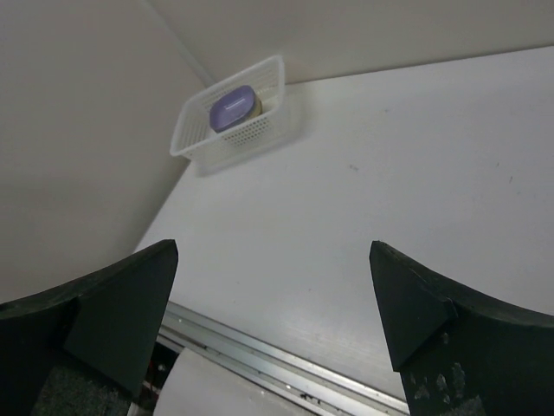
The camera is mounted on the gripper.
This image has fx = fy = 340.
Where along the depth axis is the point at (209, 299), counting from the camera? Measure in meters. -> 0.704m.
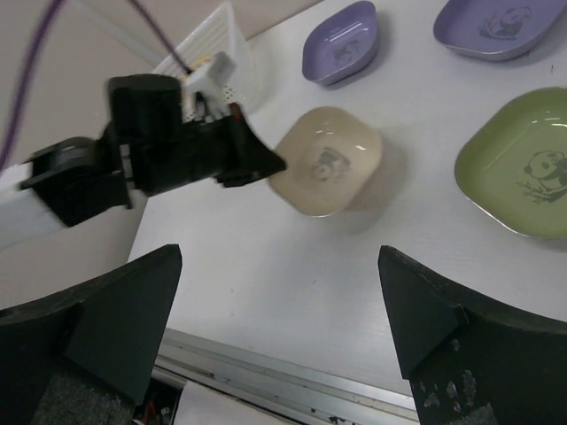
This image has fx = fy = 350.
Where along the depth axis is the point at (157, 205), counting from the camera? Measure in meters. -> 0.841m.
